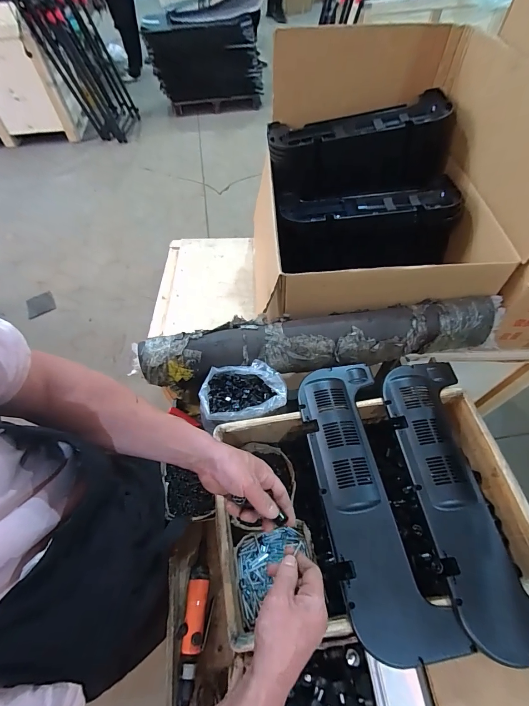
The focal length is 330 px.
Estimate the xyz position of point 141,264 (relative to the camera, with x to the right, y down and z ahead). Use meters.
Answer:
(-0.818, -0.588, 2.214)

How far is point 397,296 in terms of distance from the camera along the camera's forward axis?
2.564 ft

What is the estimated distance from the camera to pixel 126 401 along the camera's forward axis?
1.507 feet

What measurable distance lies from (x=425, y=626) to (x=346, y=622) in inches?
4.46

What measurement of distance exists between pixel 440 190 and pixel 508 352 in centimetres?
49.9

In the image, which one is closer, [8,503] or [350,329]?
[8,503]

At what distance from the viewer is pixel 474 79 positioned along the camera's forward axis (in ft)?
2.86

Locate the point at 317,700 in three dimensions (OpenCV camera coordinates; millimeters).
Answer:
(82, 540, 500)

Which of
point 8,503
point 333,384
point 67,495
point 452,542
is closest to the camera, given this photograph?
point 8,503

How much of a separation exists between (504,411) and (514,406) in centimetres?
4.9

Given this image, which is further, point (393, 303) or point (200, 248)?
point (200, 248)

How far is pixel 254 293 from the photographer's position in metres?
1.10

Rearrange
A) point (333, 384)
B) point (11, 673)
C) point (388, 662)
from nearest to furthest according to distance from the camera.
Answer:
1. point (11, 673)
2. point (388, 662)
3. point (333, 384)

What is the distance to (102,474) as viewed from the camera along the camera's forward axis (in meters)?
0.42

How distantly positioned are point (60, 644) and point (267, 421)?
43.3 cm

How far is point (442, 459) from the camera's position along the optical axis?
58.1cm

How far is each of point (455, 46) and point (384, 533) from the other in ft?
3.63

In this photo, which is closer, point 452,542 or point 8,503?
point 8,503

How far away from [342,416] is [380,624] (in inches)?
12.57

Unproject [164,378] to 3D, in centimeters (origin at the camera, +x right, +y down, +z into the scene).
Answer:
(-22.9, 5.9, 76.0)

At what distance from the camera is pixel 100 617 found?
345 millimetres

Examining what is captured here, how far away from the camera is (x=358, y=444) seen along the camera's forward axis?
0.60 m

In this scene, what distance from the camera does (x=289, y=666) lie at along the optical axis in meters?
0.35
